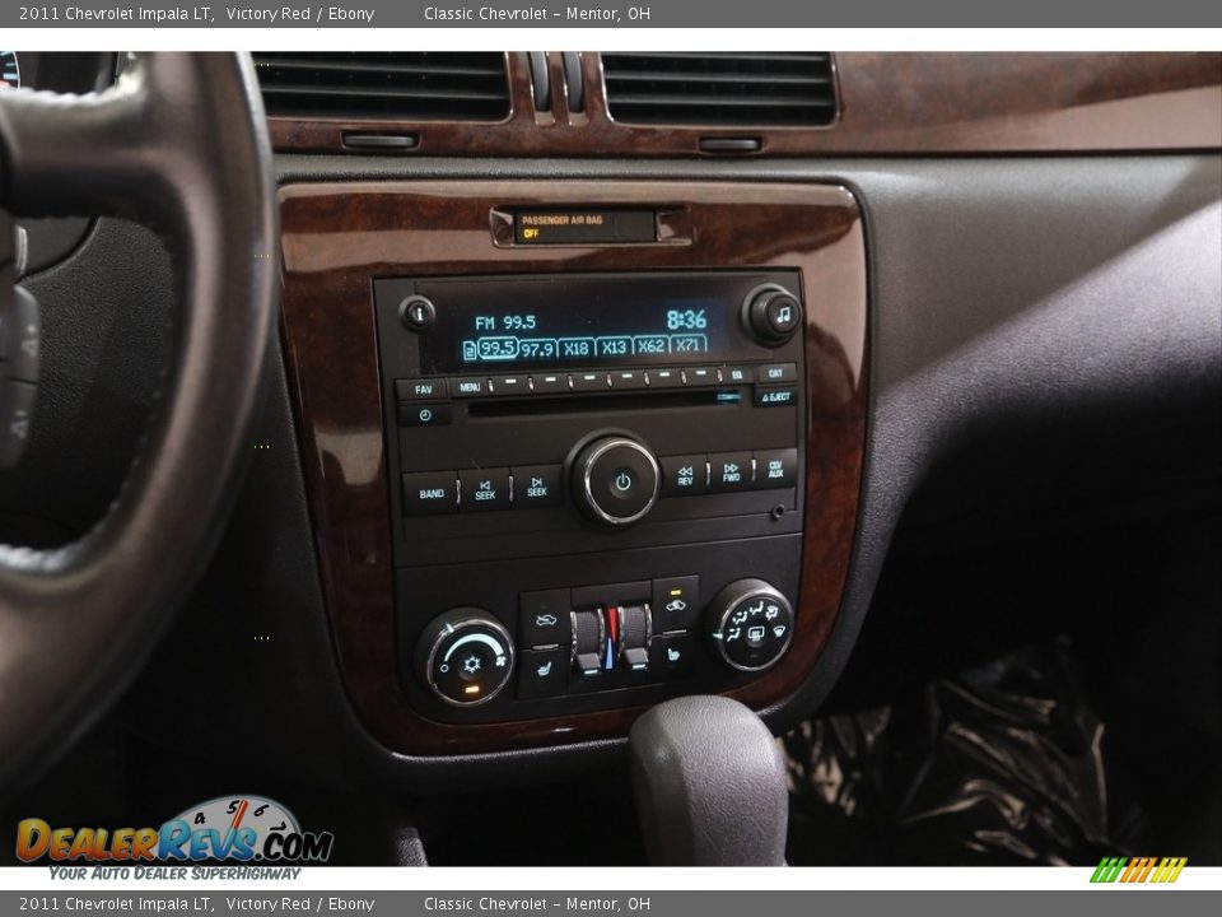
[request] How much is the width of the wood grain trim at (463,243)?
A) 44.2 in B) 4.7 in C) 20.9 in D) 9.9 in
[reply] D
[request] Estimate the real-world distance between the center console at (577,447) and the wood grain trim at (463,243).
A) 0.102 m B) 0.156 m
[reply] A
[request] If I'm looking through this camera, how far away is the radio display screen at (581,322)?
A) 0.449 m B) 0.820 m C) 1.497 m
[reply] B
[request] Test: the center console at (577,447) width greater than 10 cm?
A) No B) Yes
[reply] B
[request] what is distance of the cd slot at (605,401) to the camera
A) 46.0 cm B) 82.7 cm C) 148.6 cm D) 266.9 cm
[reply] B
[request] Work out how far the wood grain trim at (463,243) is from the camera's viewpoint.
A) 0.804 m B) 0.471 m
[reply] A
